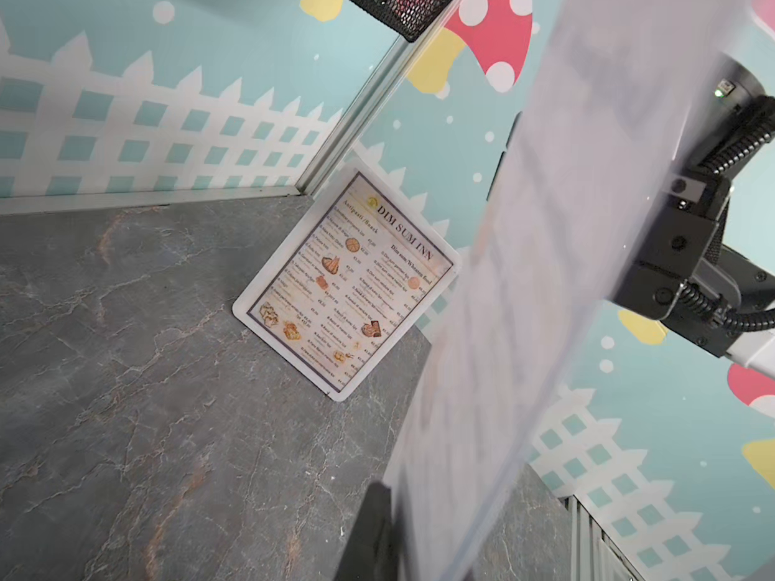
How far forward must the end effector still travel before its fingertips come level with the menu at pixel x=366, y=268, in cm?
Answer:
approx. 35.2 centimetres
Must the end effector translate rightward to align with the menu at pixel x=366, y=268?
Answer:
no
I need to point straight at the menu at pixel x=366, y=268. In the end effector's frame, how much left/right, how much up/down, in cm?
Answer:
left 3.6 centimetres, down 12.0 centimetres
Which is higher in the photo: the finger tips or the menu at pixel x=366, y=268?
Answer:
the menu at pixel x=366, y=268
